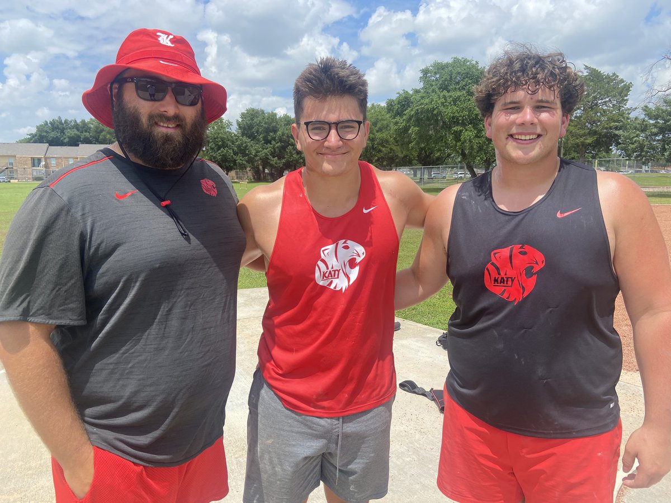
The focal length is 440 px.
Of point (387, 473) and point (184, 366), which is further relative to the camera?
point (387, 473)

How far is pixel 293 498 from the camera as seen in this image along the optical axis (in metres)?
2.16

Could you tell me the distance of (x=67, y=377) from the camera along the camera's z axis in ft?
5.61

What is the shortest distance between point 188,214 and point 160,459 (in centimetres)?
102

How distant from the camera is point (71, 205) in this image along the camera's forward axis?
160 centimetres

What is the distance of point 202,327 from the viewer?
1.86 meters

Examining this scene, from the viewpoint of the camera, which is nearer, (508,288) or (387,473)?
(508,288)

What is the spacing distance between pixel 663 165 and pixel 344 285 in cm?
5908

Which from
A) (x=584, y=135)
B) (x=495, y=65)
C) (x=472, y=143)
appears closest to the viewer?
(x=495, y=65)

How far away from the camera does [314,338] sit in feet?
6.75

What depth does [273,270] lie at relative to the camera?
6.91ft

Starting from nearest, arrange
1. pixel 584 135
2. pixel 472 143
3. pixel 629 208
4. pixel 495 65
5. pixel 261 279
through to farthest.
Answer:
pixel 629 208 < pixel 495 65 < pixel 261 279 < pixel 472 143 < pixel 584 135

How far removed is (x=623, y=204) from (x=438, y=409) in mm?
2446

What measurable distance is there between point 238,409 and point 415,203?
240 centimetres

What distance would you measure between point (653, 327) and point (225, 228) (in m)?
1.80

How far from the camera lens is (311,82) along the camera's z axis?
2.11 meters

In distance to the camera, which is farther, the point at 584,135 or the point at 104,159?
the point at 584,135

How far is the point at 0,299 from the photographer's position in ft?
4.95

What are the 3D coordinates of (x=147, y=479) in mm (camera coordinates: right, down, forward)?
(-774, 937, 1820)

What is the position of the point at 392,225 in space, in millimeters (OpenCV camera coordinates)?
(282, -128, 2178)

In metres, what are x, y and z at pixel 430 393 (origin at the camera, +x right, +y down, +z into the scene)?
(0.82, 1.23, 3.82)

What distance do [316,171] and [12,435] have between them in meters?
3.10

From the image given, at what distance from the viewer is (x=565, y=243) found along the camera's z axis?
172 cm
